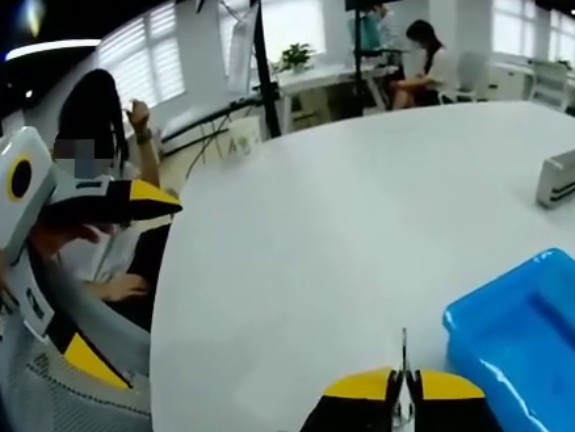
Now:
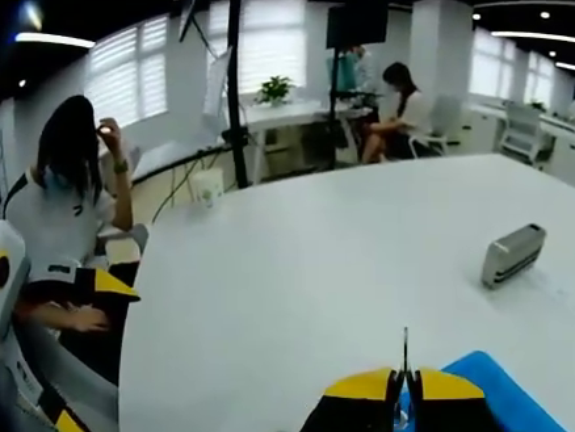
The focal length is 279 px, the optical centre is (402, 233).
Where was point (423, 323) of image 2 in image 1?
[485, 238]
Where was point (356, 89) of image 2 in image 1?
[381, 47]
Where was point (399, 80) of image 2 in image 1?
[423, 37]
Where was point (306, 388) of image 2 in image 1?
[365, 306]
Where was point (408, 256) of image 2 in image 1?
[460, 181]
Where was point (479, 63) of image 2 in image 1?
[501, 22]
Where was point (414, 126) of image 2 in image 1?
[441, 82]
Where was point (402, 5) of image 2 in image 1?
out of view
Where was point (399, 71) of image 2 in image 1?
[423, 28]
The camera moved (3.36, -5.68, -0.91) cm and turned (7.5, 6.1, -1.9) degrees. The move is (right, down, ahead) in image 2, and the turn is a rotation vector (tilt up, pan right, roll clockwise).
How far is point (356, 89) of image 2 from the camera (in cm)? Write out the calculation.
Match in image 1: (381, 47)
Lens distortion: too large to triangulate
Estimated depth ≈ 155.7 cm
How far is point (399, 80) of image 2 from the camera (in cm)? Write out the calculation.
Match in image 1: (423, 37)
Lens distortion: too large to triangulate
Estimated depth ≈ 186.5 cm
